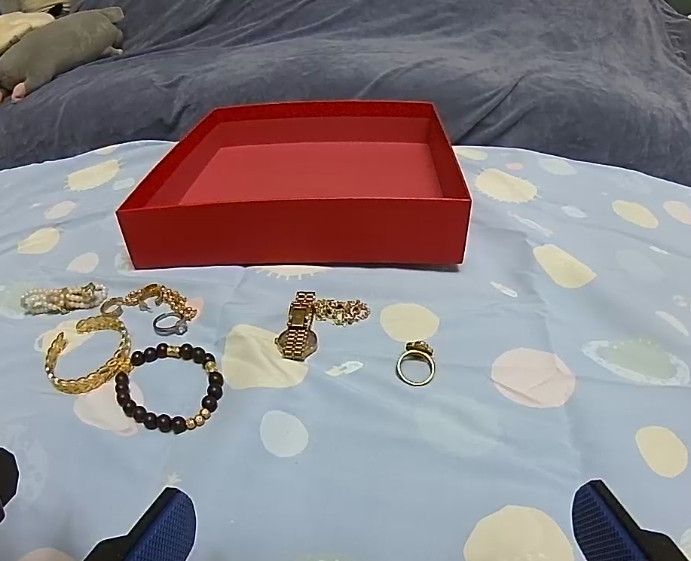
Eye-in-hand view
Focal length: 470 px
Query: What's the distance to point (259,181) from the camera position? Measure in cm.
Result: ~42.6 cm.
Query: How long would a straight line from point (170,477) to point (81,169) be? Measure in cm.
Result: ~44.6 cm.
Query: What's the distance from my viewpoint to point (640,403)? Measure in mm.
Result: ~215 mm.
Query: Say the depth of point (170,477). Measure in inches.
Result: ~7.4 in.
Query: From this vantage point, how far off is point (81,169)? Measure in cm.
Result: ~48.7 cm.
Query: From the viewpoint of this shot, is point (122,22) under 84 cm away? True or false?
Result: False.
